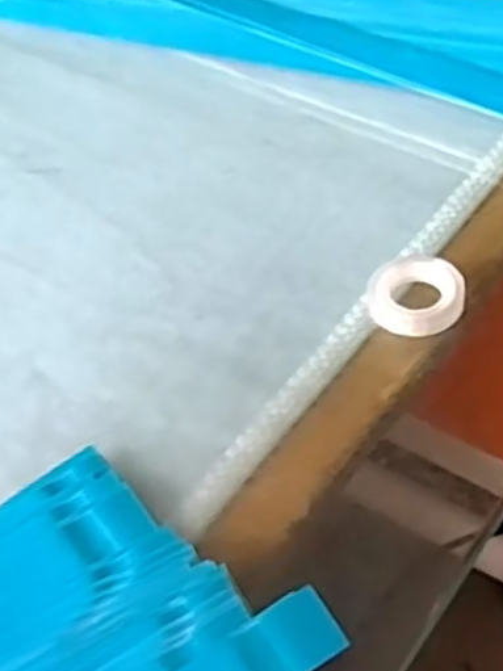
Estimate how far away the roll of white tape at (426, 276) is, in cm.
42.4
